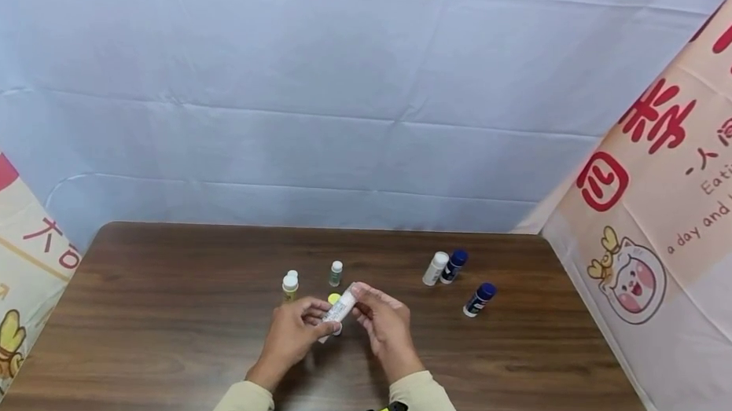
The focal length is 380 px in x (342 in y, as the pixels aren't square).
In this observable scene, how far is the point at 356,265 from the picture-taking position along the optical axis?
31.35 inches

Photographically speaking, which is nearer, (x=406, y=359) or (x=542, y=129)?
(x=406, y=359)

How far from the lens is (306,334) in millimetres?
521

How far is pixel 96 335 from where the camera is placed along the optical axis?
620 millimetres

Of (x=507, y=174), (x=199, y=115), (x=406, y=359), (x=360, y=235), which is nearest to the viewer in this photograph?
(x=406, y=359)

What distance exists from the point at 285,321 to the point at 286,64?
1.304ft

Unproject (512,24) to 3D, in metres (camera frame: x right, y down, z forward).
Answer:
(0.183, -0.256, 0.496)

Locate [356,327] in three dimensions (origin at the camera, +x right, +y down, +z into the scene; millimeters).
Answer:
(-20, 244, 693)

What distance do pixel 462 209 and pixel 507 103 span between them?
301mm

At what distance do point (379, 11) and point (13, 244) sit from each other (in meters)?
0.72

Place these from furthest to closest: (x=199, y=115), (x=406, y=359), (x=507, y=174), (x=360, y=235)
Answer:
(x=360, y=235) > (x=507, y=174) > (x=199, y=115) > (x=406, y=359)

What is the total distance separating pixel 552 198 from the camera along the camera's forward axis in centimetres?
82.5

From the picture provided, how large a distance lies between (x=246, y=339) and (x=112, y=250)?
14.87 inches

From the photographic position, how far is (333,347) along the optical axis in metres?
0.67

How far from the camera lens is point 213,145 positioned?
0.62m

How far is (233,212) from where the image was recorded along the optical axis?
30.37 inches

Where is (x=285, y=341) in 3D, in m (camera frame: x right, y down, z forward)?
(-0.108, 0.202, 0.504)

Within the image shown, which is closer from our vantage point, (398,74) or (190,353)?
(398,74)

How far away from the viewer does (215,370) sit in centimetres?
60.7

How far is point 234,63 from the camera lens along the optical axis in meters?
0.50

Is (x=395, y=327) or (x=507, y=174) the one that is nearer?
(x=395, y=327)

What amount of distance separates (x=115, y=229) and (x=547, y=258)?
3.088ft

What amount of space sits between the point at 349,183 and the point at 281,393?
1.358 ft
